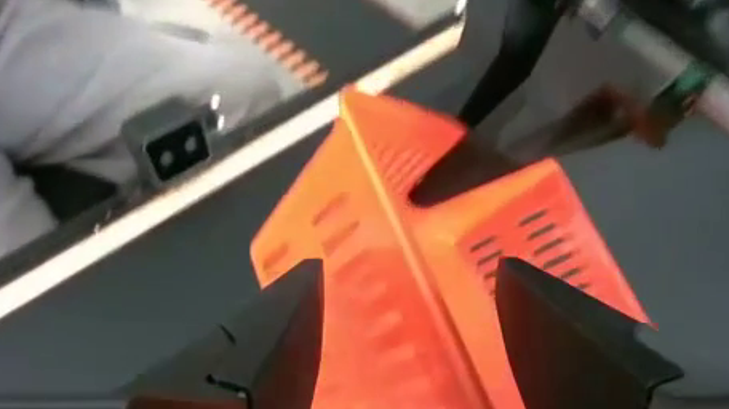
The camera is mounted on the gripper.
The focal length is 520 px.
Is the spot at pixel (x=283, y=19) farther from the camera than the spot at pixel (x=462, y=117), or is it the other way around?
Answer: The spot at pixel (x=283, y=19) lies farther out.
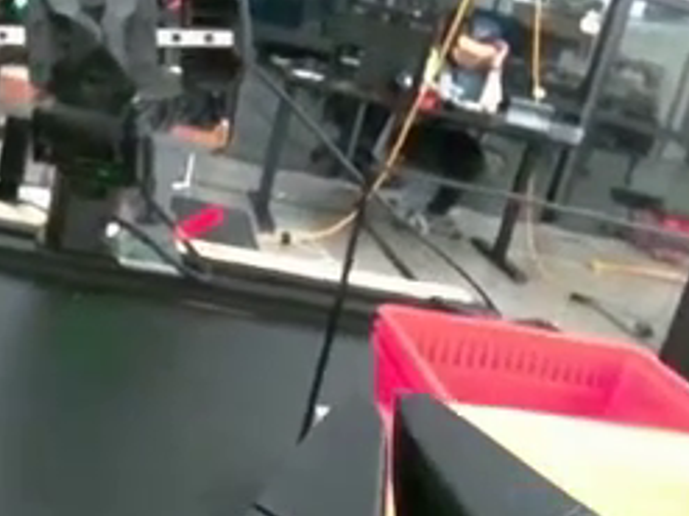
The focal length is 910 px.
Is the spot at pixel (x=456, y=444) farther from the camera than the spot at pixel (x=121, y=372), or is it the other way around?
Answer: The spot at pixel (x=121, y=372) lies farther out.
